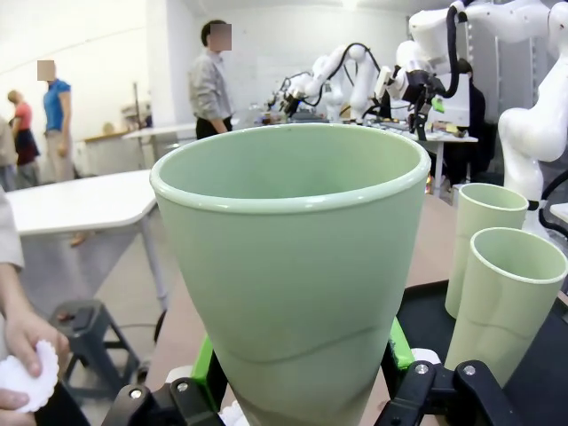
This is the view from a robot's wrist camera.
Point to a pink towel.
Not in the image.
Estimate the camera's range to the cup @ (293, 266).
About 7 cm.
Is pixel (20, 353) in front of pixel (138, 324), as seen from the camera? (Y/N)
Y.
